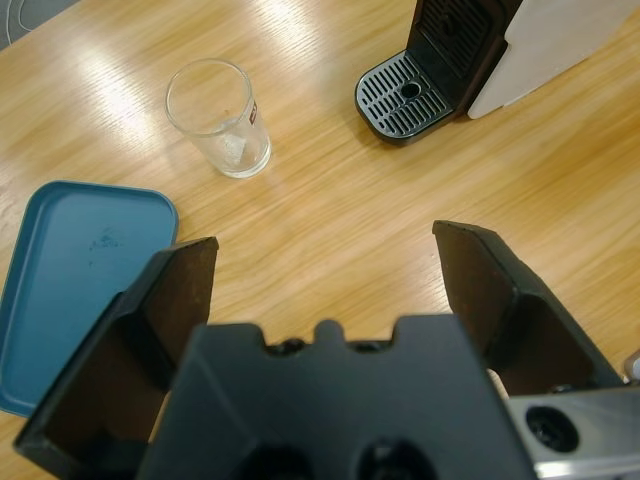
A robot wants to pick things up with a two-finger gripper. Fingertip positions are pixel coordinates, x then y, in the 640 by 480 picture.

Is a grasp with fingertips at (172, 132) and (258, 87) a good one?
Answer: Yes

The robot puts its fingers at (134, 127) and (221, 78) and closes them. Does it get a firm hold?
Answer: No

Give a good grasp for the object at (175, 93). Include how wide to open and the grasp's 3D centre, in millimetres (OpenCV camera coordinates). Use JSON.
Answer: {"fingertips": [[174, 139], [260, 88]], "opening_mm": 90, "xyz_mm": [-98, -131, 266]}

